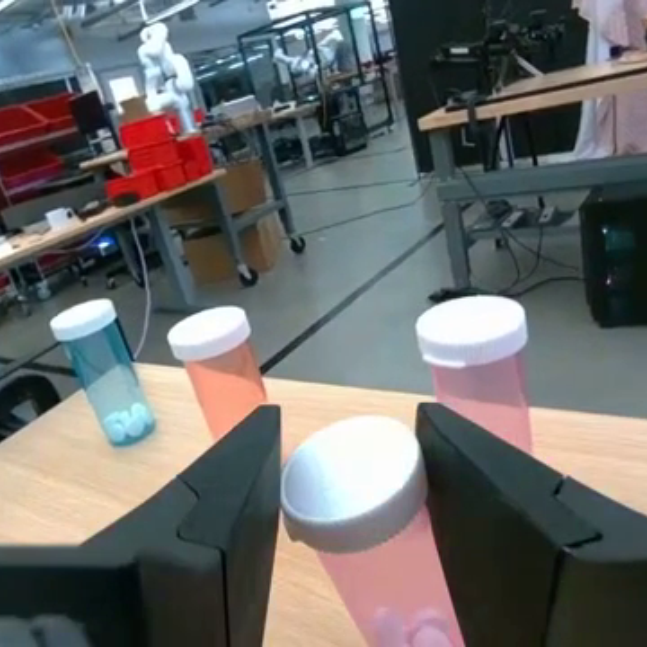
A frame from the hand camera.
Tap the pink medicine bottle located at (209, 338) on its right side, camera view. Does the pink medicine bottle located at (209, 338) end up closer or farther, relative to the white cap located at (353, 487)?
Farther.
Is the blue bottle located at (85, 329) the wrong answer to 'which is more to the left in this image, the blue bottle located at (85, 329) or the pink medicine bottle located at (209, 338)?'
No.
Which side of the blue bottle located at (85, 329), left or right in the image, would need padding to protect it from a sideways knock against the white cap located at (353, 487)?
Right.
